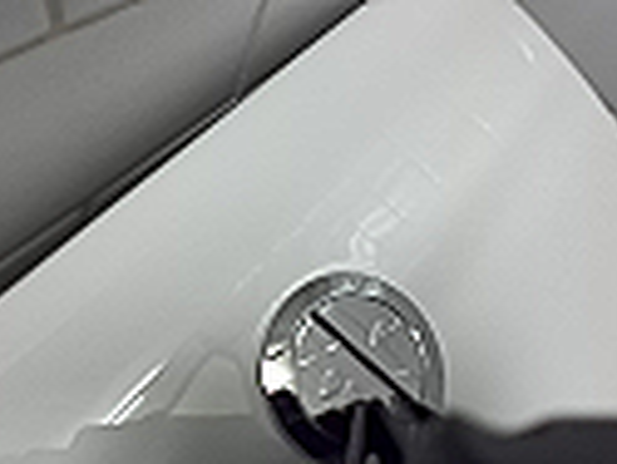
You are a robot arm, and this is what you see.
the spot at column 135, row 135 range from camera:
0.157 meters
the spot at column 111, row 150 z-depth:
0.152 meters
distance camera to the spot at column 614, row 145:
0.239 meters
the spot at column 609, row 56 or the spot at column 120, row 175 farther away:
the spot at column 609, row 56
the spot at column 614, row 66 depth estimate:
0.290 meters
